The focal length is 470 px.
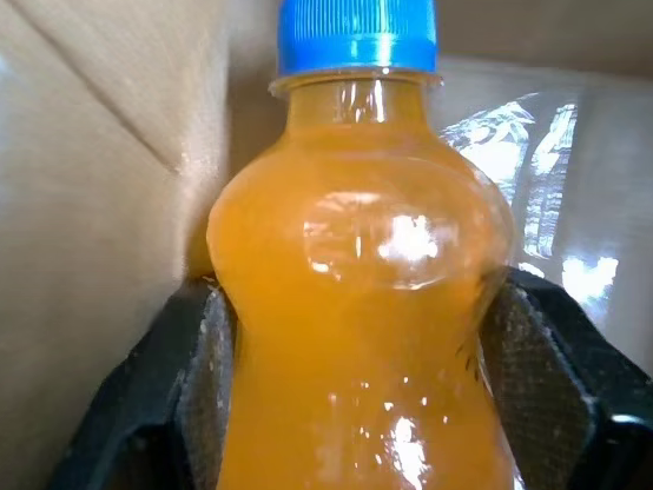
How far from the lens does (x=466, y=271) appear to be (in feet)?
0.265

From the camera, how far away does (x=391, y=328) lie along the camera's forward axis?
0.082 metres

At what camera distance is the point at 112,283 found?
71mm

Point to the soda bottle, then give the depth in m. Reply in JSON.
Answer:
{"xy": [361, 309], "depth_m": 0.080}

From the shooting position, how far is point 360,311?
0.080m

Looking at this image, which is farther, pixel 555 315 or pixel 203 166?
pixel 203 166

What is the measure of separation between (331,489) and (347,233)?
0.047 meters

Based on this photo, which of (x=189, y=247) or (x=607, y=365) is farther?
(x=189, y=247)

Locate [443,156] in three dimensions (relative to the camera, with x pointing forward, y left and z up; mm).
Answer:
(87, -22, 17)

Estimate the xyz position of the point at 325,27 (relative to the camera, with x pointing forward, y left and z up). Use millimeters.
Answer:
(81, 0, 39)

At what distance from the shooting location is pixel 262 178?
84 millimetres

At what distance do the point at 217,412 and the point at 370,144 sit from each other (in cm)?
5.5

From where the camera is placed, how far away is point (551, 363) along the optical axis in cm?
7.1

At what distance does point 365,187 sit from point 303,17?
0.034m

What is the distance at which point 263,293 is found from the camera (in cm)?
8.1

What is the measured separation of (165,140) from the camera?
8.3 cm

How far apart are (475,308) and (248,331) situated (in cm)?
4.2
